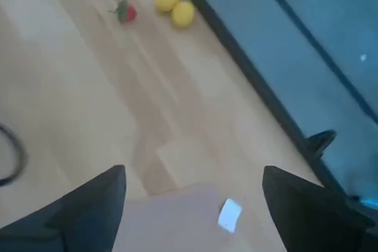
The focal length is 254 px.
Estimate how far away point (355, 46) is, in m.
1.80
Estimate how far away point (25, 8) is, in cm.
46.4
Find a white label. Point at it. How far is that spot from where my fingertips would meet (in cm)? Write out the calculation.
Where the fingertips would meet: at (199, 181), depth ≈ 10.9 cm
White label: at (230, 214), depth ≈ 42.5 cm
Ahead = object depth - fingertip depth = 42.5 - 10.9 = 31.6 cm
Right of the fingertips ≈ 8.1 cm
Down from the fingertips ≈ 11.0 cm
Straight-line distance = √(ahead² + right² + down²) = √(31.6² + 8.1² + 11.0²) = 34.4 cm
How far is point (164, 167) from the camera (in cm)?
43.4
